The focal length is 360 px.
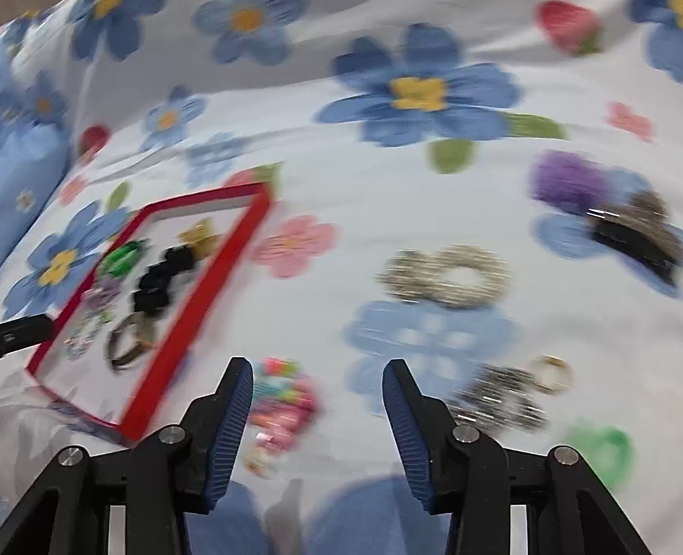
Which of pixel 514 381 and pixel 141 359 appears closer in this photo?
pixel 514 381

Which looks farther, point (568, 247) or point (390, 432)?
point (568, 247)

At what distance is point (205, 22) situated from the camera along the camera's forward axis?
0.439 metres

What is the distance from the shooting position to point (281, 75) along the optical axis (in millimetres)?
495

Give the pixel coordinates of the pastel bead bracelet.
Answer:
[281, 398]

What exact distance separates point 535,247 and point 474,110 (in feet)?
0.821

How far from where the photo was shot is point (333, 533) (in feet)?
0.436

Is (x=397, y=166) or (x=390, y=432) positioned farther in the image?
(x=397, y=166)

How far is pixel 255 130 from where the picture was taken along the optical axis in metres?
0.484

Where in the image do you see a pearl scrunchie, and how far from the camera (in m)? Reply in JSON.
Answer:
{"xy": [449, 274], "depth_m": 0.254}

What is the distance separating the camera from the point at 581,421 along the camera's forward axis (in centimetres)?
16.0

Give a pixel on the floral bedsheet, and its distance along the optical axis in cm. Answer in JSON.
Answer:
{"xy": [422, 166], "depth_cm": 34.8}

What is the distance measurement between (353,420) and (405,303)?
3.55 inches

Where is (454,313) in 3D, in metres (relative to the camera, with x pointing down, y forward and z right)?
(0.024, 0.234, 0.077)

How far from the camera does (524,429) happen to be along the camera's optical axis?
6.66 inches

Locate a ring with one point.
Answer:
(553,360)

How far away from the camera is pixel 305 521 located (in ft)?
0.456

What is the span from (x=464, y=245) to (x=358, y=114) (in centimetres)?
27.9

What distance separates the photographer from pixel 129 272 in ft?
1.250

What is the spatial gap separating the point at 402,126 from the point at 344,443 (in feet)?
1.199

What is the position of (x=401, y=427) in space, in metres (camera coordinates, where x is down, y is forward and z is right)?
(0.043, 0.096, 0.018)
